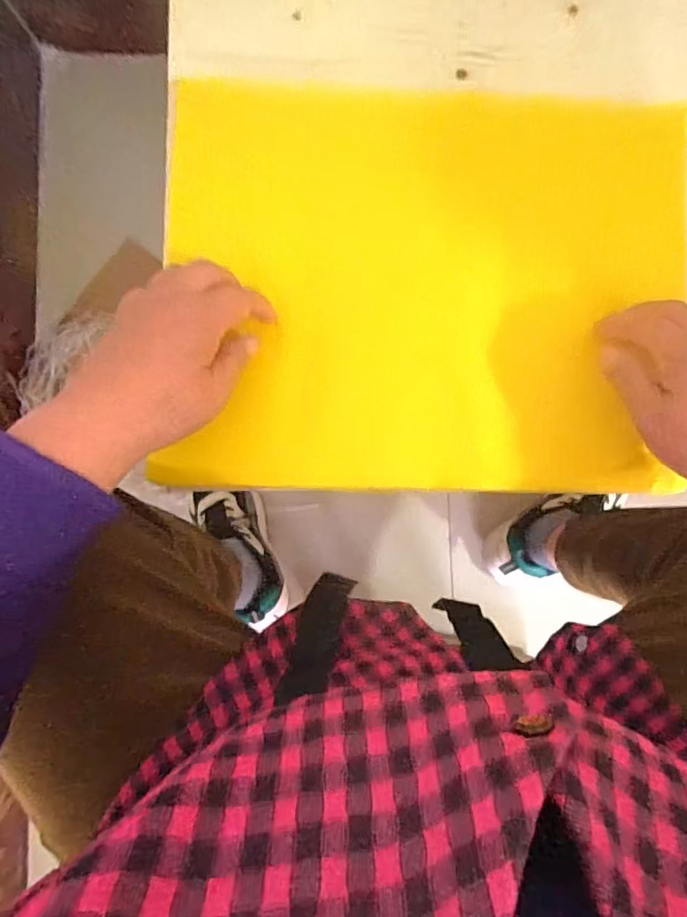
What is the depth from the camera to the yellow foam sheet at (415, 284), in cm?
37.7
